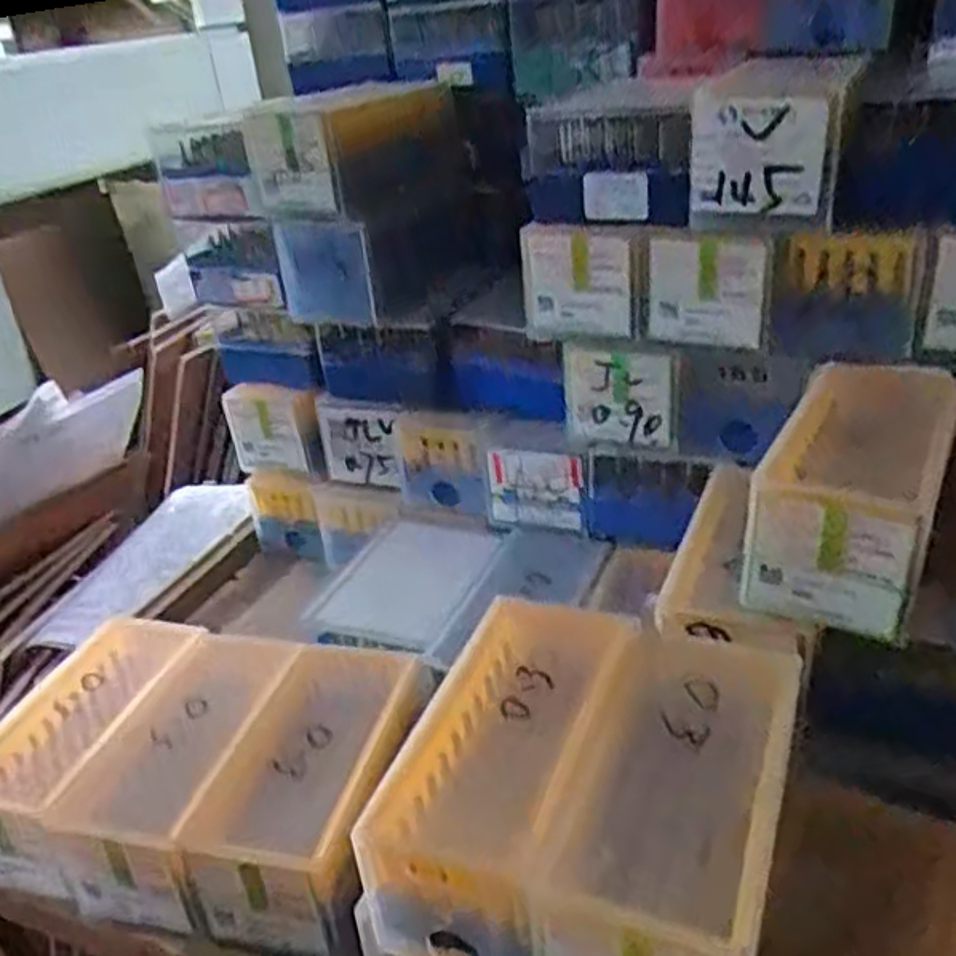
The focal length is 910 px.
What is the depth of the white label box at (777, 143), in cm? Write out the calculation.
Edge pixels: (690, 142), (840, 142)
Physical size ≈ 6.3 cm
Size in the image = 840 - 690 = 150 px
Distance = focal length × physical size / size in the image = 910 × 6.3 / 150 = 38.2 cm
